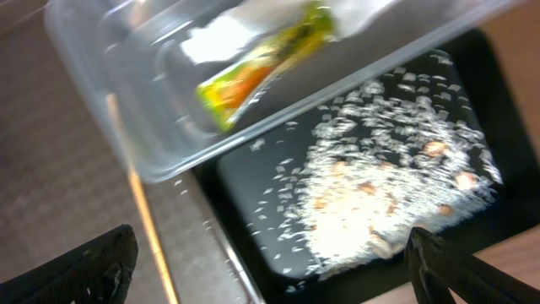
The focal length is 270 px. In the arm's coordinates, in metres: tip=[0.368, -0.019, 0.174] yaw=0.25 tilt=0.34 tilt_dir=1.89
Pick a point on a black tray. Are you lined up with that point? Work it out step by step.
Black tray: pixel (510, 216)
Going straight down, the gripper lands at: (273, 169)
Offset right in the image ~ 0.229 m
Offset up in the image ~ -0.042 m
Image right, in the arm's axes = (cos(yaw), sin(yaw)) = (cos(0.25), sin(0.25)) = (0.969, 0.247)
Image up, in the arm's axes = (-sin(yaw), cos(yaw)) = (-0.247, 0.969)
Move = offset right * image right + offset up * image up = 0.229 * (0.969, 0.247) + (-0.042) * (-0.247, 0.969) = (0.232, 0.016) m
New position = tip + move = (0.368, -0.019) + (0.232, 0.016) = (0.600, -0.003) m
Length of the move = sqrt(0.232**2 + 0.016**2) = 0.233 m
Lined up (within 0.02 m)? 0.233 >= 0.02, so no
